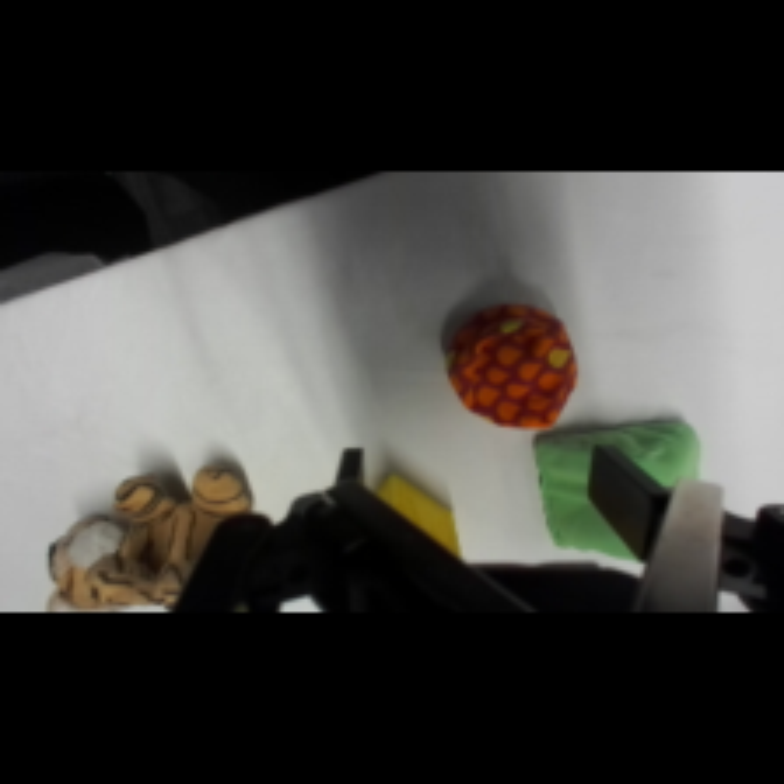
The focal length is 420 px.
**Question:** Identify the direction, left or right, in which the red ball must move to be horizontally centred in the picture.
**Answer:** left

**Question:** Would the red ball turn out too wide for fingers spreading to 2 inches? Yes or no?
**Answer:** Yes

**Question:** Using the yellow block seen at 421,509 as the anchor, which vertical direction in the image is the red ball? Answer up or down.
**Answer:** up

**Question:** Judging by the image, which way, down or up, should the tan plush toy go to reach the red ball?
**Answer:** up

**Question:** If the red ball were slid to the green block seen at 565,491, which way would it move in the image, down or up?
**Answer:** down

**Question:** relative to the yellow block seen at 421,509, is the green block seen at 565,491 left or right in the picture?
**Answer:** right

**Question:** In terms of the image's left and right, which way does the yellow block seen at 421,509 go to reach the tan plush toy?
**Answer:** left

